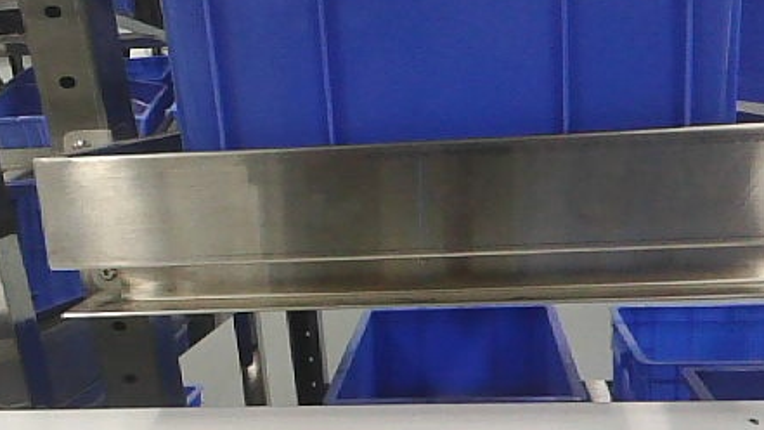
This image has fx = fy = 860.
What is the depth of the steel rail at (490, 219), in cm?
51.8
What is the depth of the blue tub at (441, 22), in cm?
49.7
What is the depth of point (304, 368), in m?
1.343
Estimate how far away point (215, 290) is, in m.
0.552
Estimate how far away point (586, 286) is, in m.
0.516
